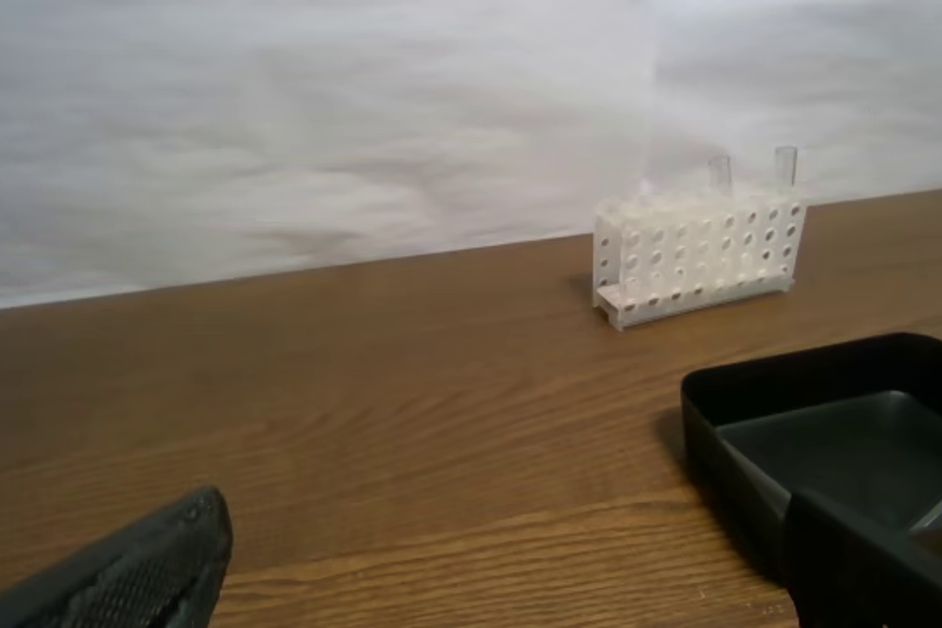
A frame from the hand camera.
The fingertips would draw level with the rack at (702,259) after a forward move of 15.4 inches.
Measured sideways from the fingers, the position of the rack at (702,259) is 5.8 inches right.
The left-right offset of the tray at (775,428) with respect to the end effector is 6.4 inches right.
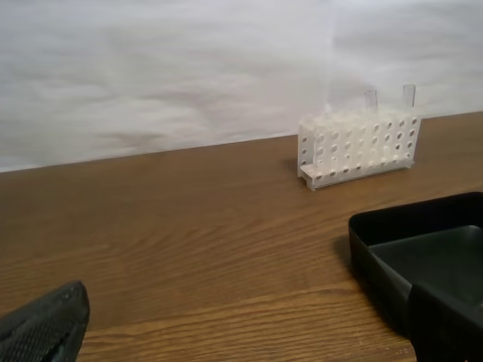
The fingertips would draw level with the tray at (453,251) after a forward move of 8.8 inches.
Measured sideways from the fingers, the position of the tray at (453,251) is 8.4 inches right.
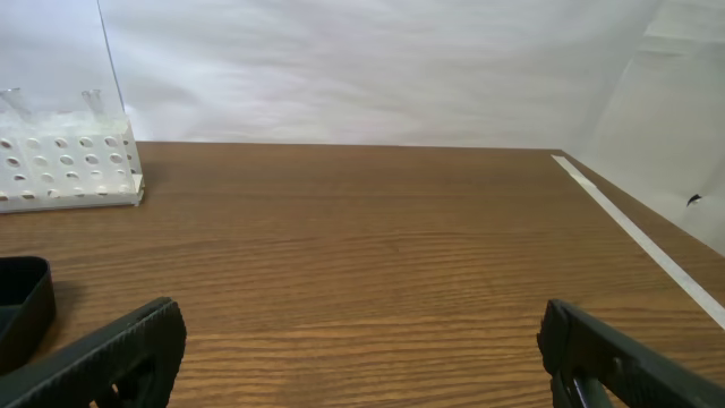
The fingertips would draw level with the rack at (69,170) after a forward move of 11.2 inches.
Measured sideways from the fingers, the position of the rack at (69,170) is 12.5 inches left.
